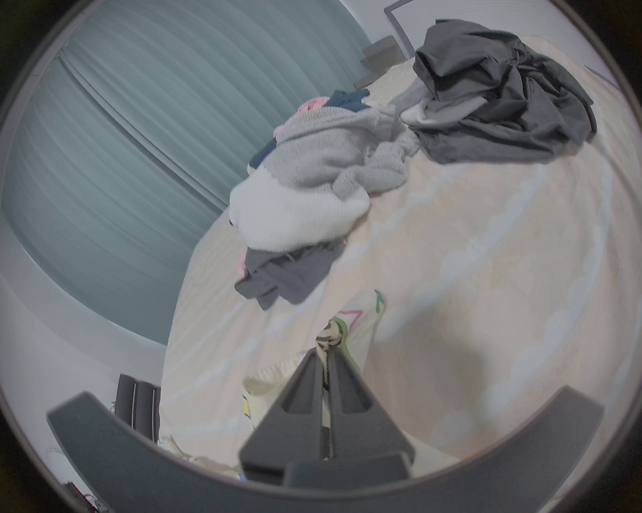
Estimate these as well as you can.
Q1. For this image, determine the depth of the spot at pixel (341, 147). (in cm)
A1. 16.9 cm

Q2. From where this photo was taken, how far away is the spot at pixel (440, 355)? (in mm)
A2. 79 mm

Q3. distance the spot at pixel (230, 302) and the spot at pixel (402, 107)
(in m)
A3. 0.438 m

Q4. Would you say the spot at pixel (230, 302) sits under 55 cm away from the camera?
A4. yes

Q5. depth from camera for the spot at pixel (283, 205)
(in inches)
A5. 5.7 in

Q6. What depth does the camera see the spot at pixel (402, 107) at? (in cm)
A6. 22.1 cm

